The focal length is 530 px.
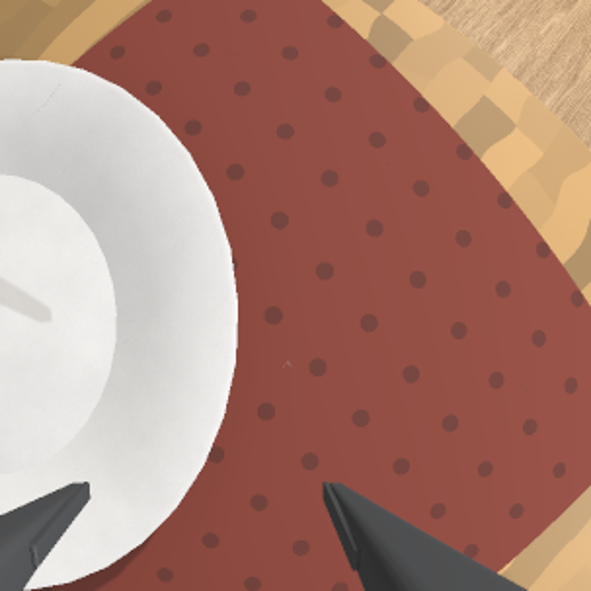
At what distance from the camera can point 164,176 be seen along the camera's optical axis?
19.5 centimetres

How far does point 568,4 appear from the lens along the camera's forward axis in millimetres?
1147

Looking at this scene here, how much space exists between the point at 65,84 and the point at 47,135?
23 millimetres

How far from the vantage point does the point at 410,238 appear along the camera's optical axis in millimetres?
213

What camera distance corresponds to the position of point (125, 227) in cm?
20.0

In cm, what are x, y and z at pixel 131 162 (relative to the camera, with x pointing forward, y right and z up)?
(19.7, -6.3, 5.3)

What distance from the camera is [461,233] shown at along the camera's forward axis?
0.215 metres

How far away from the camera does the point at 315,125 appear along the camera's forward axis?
0.215m

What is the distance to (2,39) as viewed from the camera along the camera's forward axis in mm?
213

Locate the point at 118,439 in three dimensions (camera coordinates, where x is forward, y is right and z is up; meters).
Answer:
(0.194, -0.069, -0.056)

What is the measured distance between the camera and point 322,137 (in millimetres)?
215
